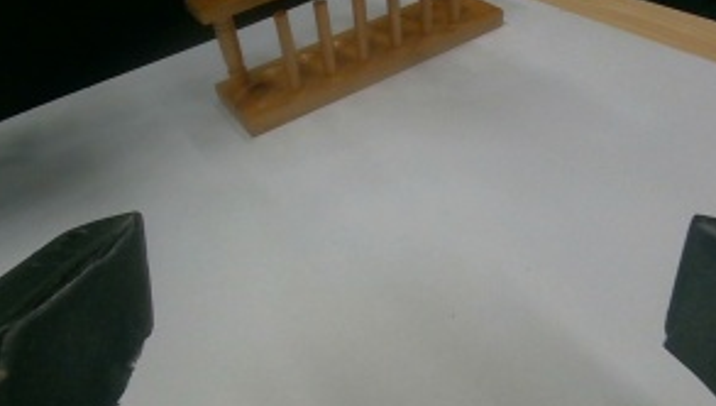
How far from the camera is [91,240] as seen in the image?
0.079 m

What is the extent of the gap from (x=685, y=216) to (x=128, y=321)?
0.289m

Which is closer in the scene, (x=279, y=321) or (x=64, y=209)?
(x=279, y=321)

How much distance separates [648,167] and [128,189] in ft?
1.077

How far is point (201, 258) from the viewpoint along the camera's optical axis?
30.3 centimetres

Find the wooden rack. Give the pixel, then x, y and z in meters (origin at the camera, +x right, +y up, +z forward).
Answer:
(362, 25), at (0.004, 0.131, 0.392)

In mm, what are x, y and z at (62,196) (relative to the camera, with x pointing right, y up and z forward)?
(-202, 4, 359)

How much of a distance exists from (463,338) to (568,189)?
4.64 inches

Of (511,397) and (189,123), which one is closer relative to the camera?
(511,397)

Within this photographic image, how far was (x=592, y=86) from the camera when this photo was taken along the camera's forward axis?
1.238ft

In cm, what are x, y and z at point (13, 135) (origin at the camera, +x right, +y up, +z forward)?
(-27.9, 5.4, 42.5)

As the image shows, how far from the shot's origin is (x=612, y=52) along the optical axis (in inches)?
15.96

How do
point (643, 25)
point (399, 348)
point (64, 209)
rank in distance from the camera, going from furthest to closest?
point (643, 25) > point (64, 209) > point (399, 348)

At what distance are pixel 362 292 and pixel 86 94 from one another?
13.31 inches

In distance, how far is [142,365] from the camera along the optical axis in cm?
25.5

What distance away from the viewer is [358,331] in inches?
10.03

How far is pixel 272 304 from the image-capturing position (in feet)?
0.895

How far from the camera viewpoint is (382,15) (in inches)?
19.60
